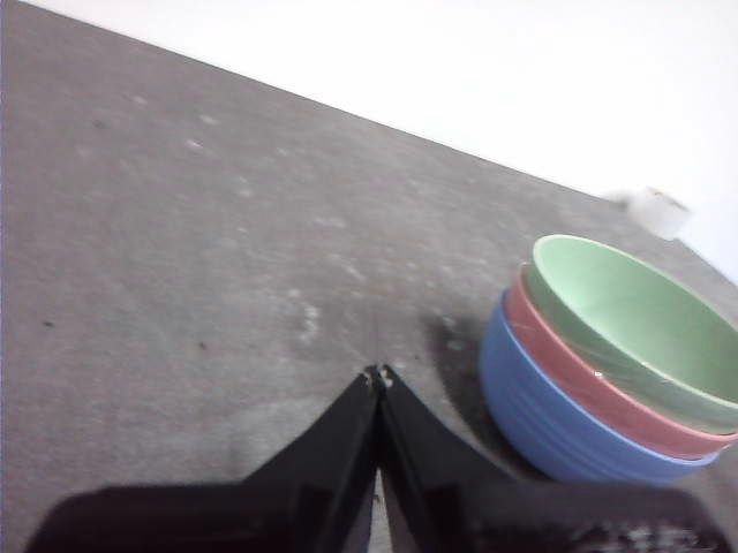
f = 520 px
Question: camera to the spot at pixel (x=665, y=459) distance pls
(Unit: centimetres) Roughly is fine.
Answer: 25

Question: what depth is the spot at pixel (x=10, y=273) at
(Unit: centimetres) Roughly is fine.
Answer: 27

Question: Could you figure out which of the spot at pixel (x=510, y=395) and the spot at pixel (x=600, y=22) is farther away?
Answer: spot at pixel (x=600, y=22)

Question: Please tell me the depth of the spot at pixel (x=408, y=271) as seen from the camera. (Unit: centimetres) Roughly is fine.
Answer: 47

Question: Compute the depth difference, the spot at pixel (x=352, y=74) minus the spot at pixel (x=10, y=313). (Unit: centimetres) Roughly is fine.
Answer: 53

